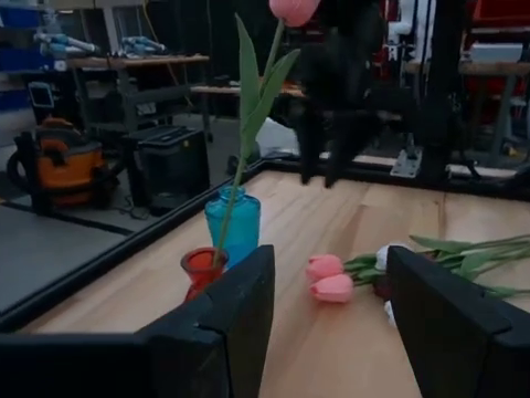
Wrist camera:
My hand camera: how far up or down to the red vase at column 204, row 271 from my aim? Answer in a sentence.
Looking through the wrist camera, the vertical separation between the gripper's forward line and the red vase at column 204, row 271 is 0.089 metres down.
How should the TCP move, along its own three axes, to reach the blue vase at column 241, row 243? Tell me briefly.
It's 0.090 metres left, 0.147 metres down and 0.309 metres forward.
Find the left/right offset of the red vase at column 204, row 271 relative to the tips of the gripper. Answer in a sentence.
The left/right displacement of the red vase at column 204, row 271 relative to the tool tip is 0.087 metres left.
